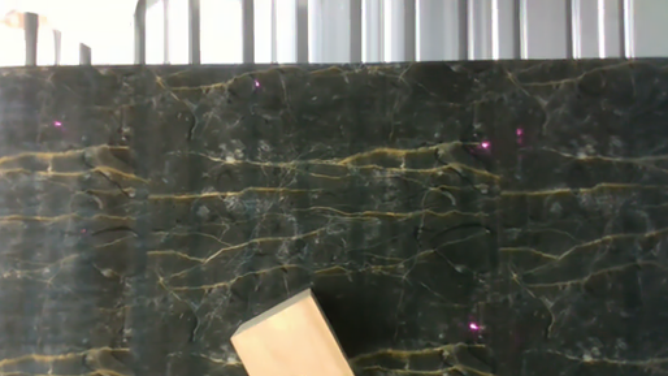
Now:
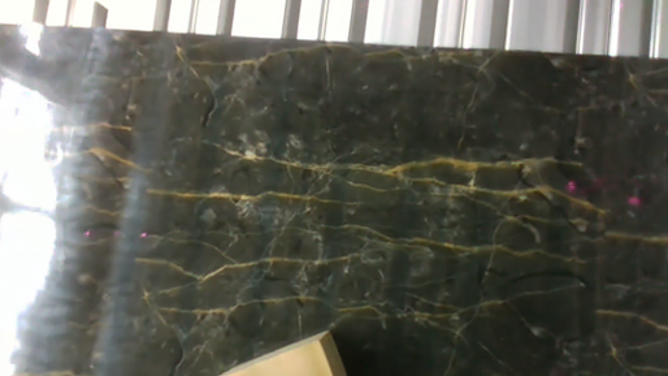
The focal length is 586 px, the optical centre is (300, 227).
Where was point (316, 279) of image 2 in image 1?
[295, 250]
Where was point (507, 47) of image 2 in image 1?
[418, 59]
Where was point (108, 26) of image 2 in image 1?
[93, 63]
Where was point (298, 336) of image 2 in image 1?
[286, 295]
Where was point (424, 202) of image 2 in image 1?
[369, 183]
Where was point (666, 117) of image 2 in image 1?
[536, 103]
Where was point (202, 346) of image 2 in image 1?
[212, 313]
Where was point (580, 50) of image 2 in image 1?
[471, 57]
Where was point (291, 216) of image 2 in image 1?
[269, 205]
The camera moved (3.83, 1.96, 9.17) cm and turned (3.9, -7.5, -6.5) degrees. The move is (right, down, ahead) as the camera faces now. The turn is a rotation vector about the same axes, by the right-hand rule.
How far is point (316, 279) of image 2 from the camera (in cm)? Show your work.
Same point in image 1: (295, 250)
Lens distortion: small
With the camera's turn undone = (295, 250) rotated by (-3.9, 7.5, 6.5) degrees = (367, 294)
Shift in x = 367 - 316 = 51 px
Pixels from centre = 367 - 300 = 67 px
Depth = (focal length * move right - pixels from centre * move ahead) / shift = (586 * 3.83 - 67 * 9.17) / 51 = (2244.38 - 614.39) / 51 = 1629.99 / 51 = 32.0 cm
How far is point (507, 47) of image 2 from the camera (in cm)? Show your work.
Same point in image 1: (418, 59)
Lens distortion: small
With the camera's turn undone = (418, 59) rotated by (-3.9, 7.5, 6.5) degrees = (514, 115)
Shift in y = 115 - 47 = 68 px
Pixels from centre = 115 - 227 = -112 px
Depth = (focal length * move down - pixels from centre * move ahead) / shift = (586 * 1.96 - (-112) * 9.17) / 68 = (1148.56 - (-1027.04)) / 68 = 2175.6 / 68 = 32.0 cm
